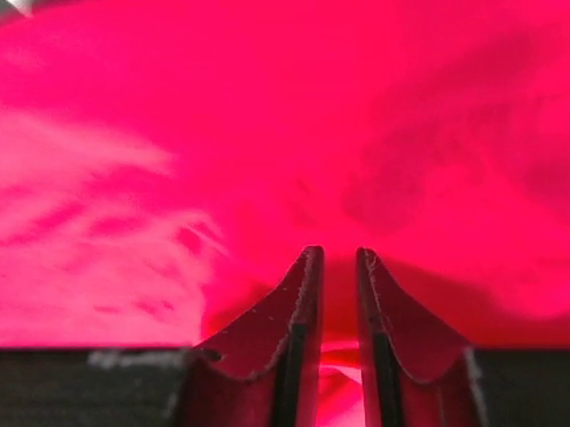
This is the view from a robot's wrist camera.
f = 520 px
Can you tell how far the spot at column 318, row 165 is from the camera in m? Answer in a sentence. In this image, the depth of the spot at column 318, row 165 is roughly 0.152 m.
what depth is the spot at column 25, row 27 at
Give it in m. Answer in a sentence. The z-distance from the camera to the spot at column 25, row 27 is 0.142 m.
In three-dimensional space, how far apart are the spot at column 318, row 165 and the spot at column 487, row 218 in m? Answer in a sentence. The segment joining the spot at column 318, row 165 and the spot at column 487, row 218 has a length of 0.053 m.
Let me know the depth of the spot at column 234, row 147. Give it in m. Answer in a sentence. The spot at column 234, row 147 sits 0.154 m from the camera.
